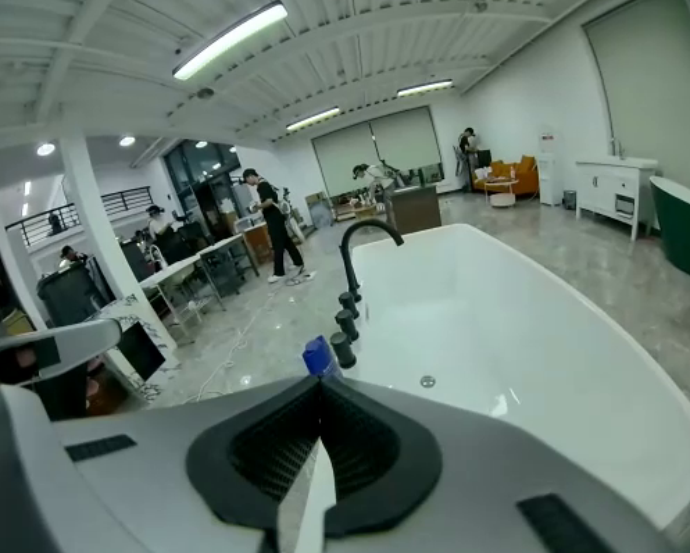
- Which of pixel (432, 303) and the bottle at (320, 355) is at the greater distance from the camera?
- pixel (432, 303)
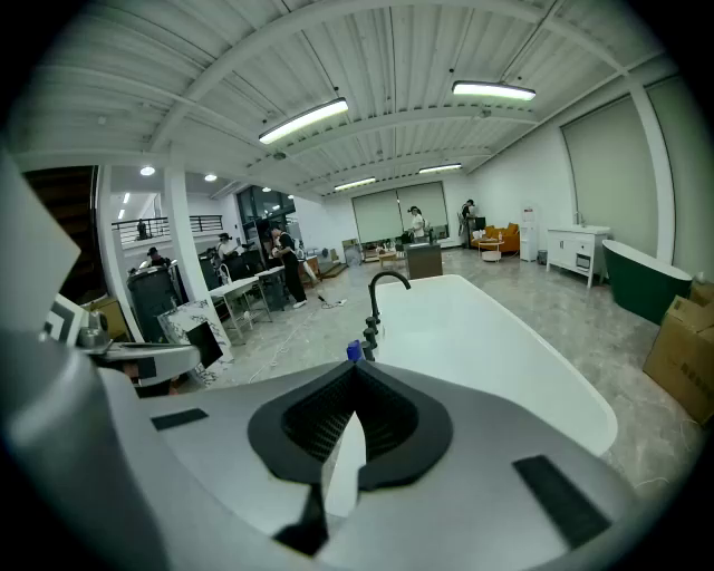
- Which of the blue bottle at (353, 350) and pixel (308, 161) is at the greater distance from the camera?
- pixel (308, 161)
